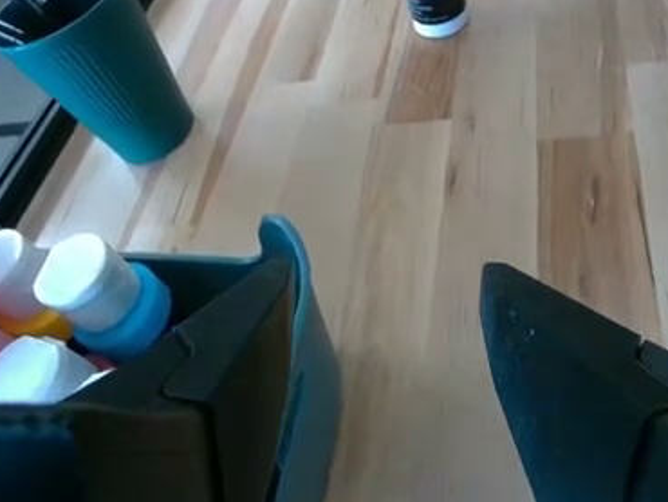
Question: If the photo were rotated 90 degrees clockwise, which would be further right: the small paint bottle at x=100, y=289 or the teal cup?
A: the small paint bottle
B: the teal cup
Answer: B: the teal cup

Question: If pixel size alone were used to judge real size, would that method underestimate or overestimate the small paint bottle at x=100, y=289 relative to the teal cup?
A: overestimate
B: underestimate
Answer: A: overestimate

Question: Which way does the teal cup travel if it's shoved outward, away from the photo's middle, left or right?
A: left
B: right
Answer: A: left

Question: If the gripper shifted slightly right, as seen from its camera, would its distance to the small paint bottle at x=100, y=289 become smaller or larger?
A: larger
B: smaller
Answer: A: larger

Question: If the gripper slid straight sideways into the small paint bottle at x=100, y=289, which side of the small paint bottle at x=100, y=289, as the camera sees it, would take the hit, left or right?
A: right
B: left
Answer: A: right

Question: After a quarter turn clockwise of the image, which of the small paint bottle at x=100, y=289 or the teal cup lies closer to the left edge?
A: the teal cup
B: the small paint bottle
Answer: B: the small paint bottle

